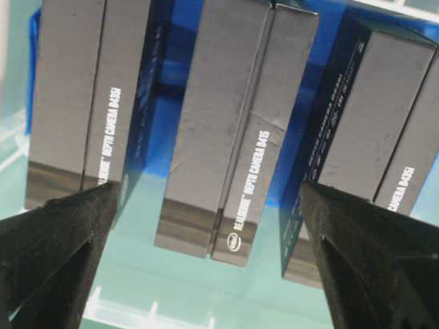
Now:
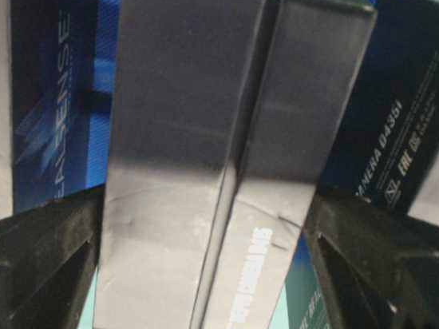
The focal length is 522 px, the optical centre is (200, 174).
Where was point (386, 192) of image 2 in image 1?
[332, 119]
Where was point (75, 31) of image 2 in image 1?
[161, 36]
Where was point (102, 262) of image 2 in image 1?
[175, 153]
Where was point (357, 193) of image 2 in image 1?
[320, 131]
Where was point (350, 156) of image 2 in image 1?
[318, 116]
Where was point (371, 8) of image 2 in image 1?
[318, 13]
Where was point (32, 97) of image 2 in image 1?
[145, 61]
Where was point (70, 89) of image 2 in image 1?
[154, 70]
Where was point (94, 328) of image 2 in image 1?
[165, 198]
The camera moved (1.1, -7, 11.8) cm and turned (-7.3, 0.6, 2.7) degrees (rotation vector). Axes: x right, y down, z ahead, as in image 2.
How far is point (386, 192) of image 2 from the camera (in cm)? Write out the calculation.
Same point in image 1: (332, 119)
Lens distortion: small
Corrected for the turn = (332, 119) rotated by (7.3, -0.6, -2.7) degrees = (325, 44)
Parallax in y = 44 - 192 = -148 px
Pixels from centre = 44 - 174 = -130 px
Depth = (focal length · move down - pixels from centre · move ahead) / parallax = (522 · (-7) - (-130) · 11.8) / (-148) = (-3654 - (-1534)) / (-148) = -2120 / (-148) = 14.3 cm
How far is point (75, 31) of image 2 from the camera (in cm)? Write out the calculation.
Same point in image 1: (161, 36)
Lens distortion: small
Corrected for the turn = (161, 36) rotated by (7.3, -0.6, -2.7) degrees = (145, -36)
Parallax in x = 145 - 75 = 70 px
Pixels from centre = 145 - 200 = -55 px
Depth = (focal length · move right - pixels from centre · move ahead) / parallax = (522 · 1.1 - (-55) · 11.8) / 70 = (574.2 - (-649)) / 70 = 1223.2 / 70 = 17.5 cm
